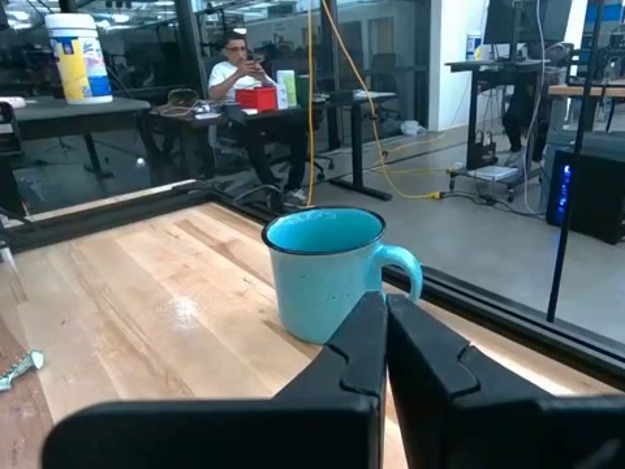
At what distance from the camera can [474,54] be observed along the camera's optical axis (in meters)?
3.320

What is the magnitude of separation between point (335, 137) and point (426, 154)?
100.9 centimetres

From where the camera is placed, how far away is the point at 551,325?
0.359m

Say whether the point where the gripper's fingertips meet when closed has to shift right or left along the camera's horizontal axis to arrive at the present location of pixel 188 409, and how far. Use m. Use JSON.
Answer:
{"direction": "left", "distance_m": 0.030}

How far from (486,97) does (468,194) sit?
116.8 cm

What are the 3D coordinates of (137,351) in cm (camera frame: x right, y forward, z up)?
(-15.9, 39.8, -10.7)

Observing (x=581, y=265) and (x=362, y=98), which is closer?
(x=581, y=265)

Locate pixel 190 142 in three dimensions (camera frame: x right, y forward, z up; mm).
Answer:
(-686, 2467, 523)

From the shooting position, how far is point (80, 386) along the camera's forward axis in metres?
0.360

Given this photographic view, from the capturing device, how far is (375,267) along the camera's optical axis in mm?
370

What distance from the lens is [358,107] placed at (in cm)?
347.0

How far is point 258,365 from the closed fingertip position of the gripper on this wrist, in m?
0.280

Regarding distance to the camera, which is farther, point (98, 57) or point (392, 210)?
point (392, 210)

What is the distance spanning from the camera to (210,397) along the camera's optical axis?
332mm

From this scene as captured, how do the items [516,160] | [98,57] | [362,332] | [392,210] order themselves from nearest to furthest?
[362,332] < [98,57] < [392,210] < [516,160]

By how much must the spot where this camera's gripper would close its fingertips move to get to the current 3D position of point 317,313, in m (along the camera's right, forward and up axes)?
(-0.015, 0.264, -0.050)

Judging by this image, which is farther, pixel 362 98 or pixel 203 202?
pixel 362 98

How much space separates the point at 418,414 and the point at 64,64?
1285mm

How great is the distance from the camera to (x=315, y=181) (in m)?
3.691

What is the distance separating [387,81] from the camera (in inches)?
178.01

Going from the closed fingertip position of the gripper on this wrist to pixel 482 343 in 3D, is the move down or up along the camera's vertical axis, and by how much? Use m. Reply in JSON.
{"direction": "down", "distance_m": 0.078}

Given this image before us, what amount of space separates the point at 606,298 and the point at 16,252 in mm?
2229

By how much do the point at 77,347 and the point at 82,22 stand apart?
0.989 m

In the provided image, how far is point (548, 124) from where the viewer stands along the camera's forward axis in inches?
127.54

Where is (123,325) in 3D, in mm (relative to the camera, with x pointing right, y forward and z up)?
(-189, 439, -91)

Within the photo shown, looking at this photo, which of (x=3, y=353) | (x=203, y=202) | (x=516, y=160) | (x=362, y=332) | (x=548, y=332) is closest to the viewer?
(x=362, y=332)

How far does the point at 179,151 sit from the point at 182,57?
1532 millimetres
